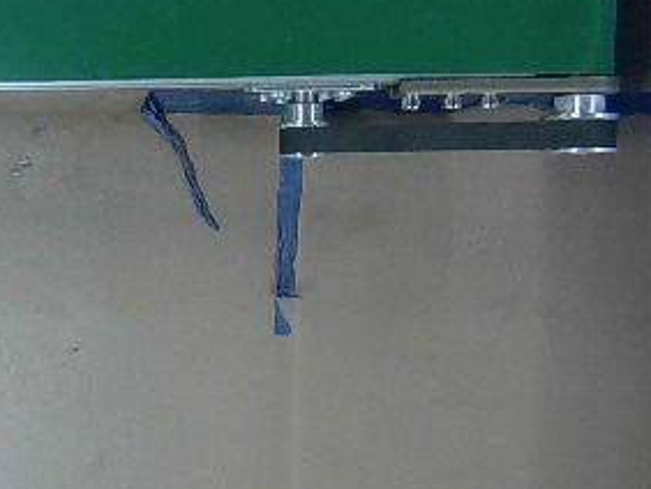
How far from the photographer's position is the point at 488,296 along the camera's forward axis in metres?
0.485

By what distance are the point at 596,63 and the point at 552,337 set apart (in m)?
0.133

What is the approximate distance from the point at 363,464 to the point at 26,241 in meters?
0.181

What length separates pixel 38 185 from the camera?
0.462 metres

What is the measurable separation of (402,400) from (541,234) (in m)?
0.094

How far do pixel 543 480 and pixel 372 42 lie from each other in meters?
0.216

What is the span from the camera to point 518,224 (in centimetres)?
48.4

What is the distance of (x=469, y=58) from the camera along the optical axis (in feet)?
1.331

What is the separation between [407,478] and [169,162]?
177 millimetres

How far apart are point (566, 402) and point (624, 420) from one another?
0.027 metres

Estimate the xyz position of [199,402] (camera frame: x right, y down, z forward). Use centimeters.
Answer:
(-5.6, 7.1, 47.5)

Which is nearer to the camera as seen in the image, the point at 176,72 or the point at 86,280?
the point at 176,72

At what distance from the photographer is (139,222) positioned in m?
0.468

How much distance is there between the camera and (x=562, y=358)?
49.0 centimetres

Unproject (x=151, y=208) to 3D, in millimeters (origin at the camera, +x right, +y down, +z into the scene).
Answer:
(-76, -16, 468)

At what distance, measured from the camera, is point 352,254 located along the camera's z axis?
47.8 centimetres

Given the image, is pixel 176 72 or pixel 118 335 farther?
pixel 118 335

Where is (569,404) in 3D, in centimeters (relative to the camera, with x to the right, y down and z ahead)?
(10.7, 7.1, 49.1)

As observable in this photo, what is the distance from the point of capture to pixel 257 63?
15.70 inches

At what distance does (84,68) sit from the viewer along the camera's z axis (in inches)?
15.44
